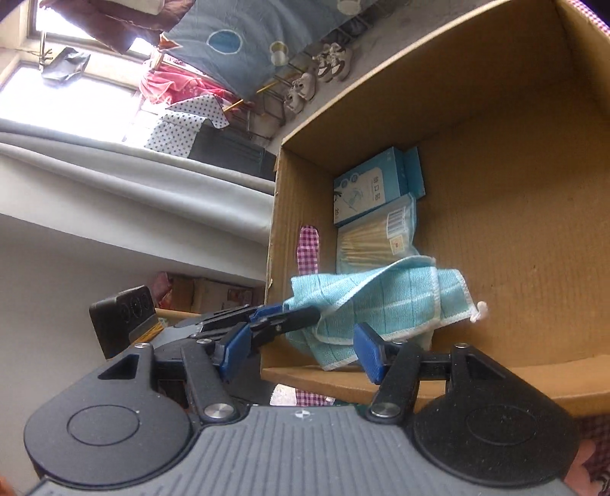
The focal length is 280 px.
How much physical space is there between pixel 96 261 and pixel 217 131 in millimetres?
967

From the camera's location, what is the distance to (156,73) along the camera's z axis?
1.495 meters

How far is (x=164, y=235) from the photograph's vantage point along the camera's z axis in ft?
3.571

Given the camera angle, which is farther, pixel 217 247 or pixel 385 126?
pixel 217 247

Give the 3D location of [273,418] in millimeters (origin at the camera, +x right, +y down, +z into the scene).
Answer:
(-7, 36, 57)

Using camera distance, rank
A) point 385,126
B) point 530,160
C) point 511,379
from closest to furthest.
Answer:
point 511,379, point 530,160, point 385,126

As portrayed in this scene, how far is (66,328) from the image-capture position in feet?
3.838

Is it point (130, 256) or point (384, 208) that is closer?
point (384, 208)

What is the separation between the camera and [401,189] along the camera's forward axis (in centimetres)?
28.7

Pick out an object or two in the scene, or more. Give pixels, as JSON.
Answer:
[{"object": "cloth", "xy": [381, 301]}]

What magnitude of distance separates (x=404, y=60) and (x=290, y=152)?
0.186m

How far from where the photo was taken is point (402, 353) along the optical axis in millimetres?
85

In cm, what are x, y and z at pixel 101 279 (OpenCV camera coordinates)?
(-114.6, 11.5, 131.8)

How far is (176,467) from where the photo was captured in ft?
0.127

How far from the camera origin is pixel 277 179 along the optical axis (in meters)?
0.327

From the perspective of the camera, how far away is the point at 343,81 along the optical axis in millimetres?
1314

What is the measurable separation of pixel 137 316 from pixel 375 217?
26.4 cm

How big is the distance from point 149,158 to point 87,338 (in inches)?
42.40
